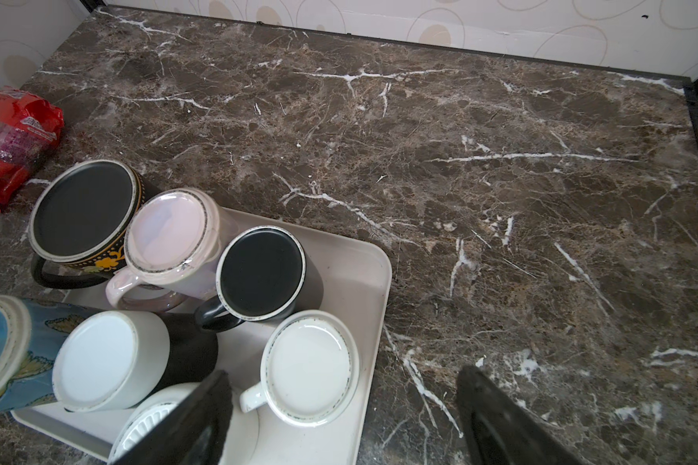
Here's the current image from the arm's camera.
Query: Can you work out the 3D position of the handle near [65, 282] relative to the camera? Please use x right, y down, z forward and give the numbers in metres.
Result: (-0.324, 0.055, 0.303)
